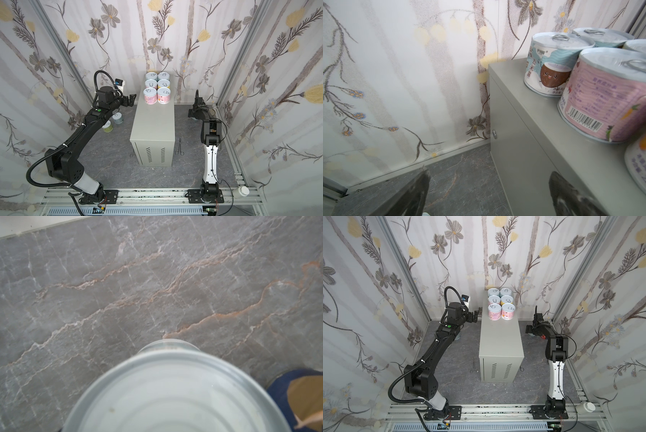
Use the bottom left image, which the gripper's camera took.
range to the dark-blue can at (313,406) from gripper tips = 8.7 centimetres.
